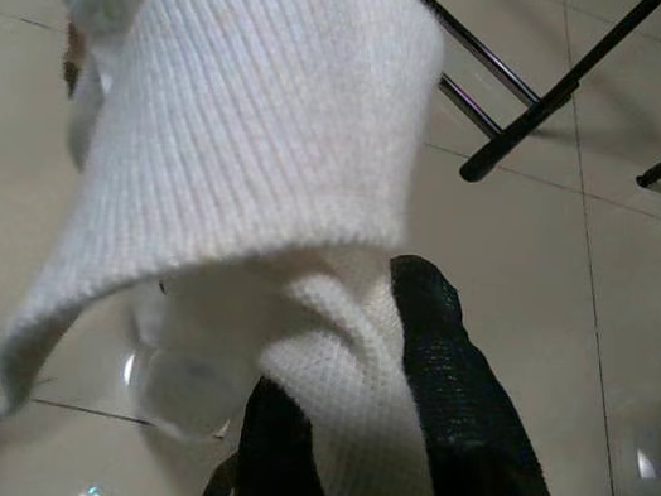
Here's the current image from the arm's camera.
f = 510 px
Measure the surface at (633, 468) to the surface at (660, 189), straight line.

0.607 m

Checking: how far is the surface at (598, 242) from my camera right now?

1.008 m

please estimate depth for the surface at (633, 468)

0.859 m

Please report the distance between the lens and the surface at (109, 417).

0.676 m

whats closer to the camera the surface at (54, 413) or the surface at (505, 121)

the surface at (54, 413)

